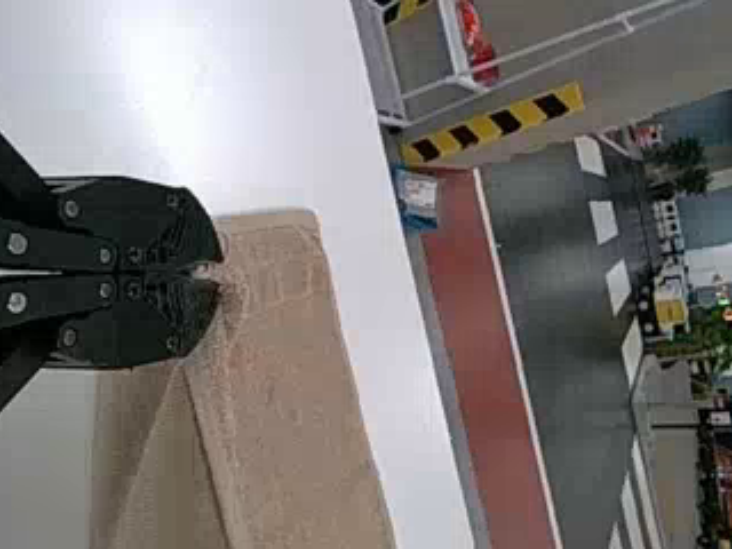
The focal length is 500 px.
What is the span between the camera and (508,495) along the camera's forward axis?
8.479 ft

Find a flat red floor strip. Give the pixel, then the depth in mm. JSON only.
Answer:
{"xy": [472, 330], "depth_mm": 2568}

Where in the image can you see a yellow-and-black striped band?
[495,124]

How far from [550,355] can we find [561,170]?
2389mm

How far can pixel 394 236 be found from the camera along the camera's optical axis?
21.18 inches

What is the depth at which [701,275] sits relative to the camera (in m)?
12.69

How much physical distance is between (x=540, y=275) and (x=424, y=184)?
208.2cm

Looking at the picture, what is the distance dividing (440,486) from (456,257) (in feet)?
6.93

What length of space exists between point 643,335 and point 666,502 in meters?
2.57

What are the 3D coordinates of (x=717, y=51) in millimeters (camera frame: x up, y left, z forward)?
(737, -1159, 1566)

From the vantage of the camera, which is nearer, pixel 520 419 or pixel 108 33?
pixel 108 33

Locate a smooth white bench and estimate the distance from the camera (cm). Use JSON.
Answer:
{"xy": [245, 104], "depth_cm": 39.9}

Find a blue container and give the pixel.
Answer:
(403, 181)

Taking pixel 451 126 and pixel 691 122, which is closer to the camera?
pixel 451 126

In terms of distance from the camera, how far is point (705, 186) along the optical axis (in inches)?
483.10

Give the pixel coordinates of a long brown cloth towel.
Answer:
(298, 367)

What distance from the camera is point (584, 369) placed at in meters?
4.41

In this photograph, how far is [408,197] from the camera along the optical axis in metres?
2.08

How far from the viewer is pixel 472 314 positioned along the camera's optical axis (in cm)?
260.4

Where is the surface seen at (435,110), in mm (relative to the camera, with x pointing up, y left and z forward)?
(701, -301, 2106)

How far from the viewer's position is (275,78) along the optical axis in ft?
1.42

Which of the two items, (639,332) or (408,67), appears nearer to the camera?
(408,67)
